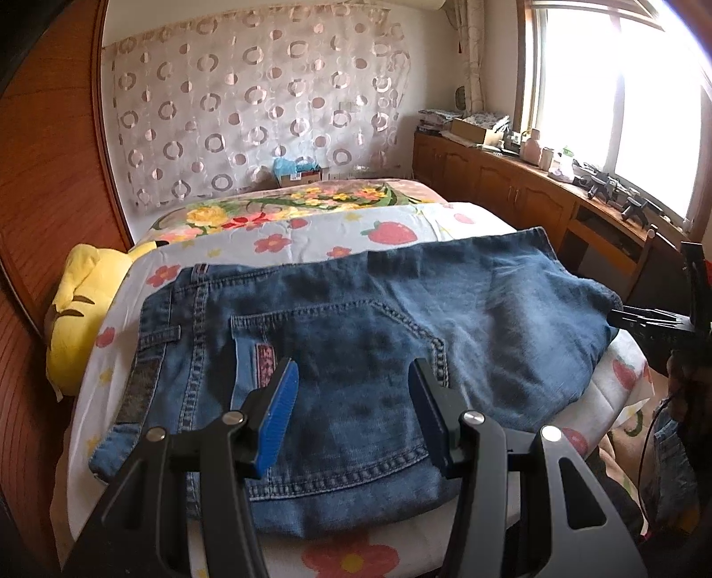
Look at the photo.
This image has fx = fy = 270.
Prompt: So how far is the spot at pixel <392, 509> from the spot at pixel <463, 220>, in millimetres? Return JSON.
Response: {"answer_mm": 460}

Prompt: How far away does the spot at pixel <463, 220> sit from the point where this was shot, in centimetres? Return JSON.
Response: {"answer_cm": 45.7}

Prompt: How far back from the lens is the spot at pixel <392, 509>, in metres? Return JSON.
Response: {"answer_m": 0.119}

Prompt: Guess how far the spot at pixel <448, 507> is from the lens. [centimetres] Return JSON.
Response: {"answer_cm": 12.4}

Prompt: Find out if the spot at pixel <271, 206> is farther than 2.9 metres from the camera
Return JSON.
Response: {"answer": false}

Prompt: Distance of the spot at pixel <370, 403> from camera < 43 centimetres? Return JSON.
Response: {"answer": true}

